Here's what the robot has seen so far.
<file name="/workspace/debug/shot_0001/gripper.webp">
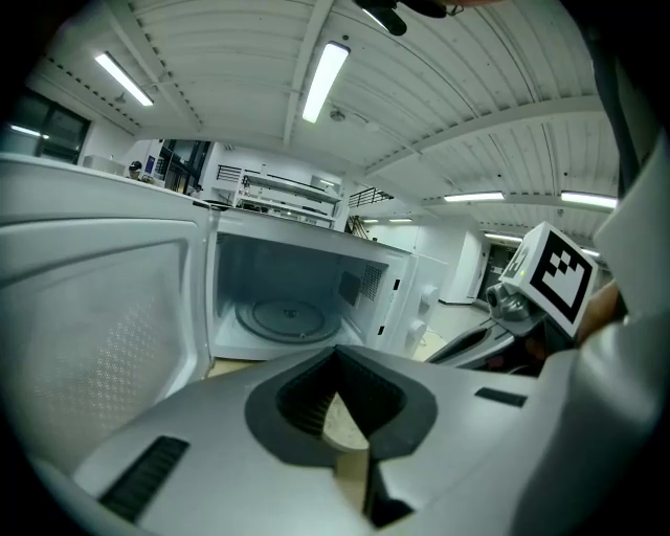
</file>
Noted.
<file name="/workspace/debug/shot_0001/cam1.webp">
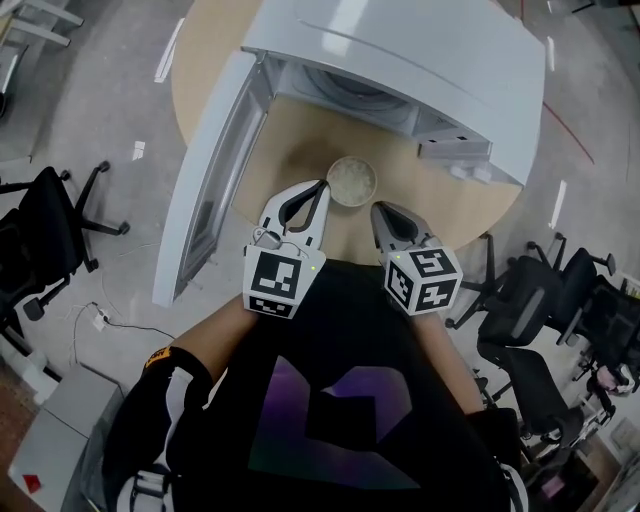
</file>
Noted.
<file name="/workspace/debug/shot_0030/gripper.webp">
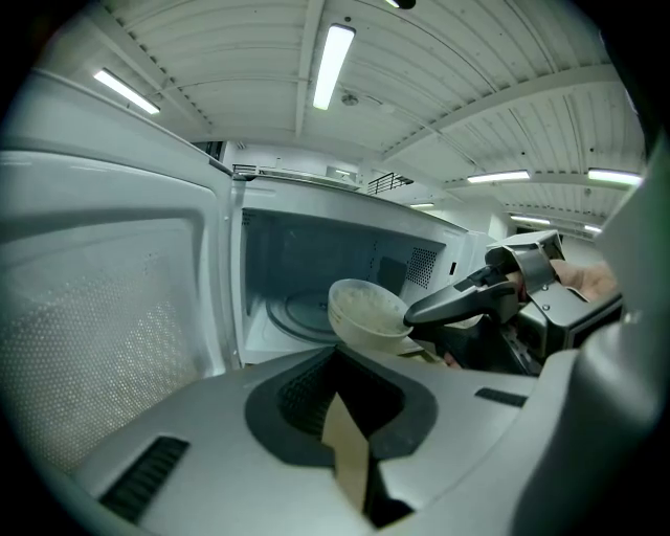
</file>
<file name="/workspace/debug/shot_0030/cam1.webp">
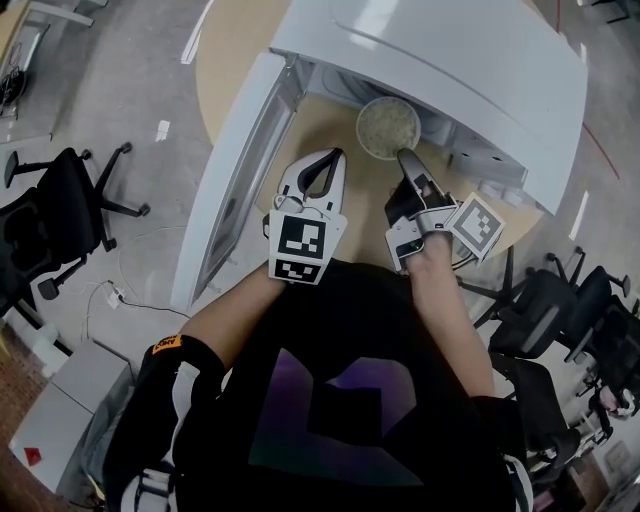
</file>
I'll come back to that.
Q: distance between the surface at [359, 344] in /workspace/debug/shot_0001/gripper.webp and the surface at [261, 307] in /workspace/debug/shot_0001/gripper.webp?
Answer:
24.6 centimetres.
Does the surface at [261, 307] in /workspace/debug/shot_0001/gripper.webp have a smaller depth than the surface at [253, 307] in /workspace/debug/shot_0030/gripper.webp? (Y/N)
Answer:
N.
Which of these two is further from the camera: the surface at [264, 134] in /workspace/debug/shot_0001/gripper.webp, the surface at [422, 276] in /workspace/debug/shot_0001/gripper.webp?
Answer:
The surface at [264, 134] in /workspace/debug/shot_0001/gripper.webp.
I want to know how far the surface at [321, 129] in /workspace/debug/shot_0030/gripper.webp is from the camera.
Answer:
238.6 centimetres.
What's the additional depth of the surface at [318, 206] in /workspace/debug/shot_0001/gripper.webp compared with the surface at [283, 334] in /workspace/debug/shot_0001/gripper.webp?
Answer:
299.4 centimetres.
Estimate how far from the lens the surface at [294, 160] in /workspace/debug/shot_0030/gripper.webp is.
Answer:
425.8 centimetres.
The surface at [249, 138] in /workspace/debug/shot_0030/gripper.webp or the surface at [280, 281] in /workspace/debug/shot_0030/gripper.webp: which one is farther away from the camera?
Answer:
The surface at [249, 138] in /workspace/debug/shot_0030/gripper.webp.
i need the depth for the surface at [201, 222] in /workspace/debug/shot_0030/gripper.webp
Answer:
9.2 centimetres.
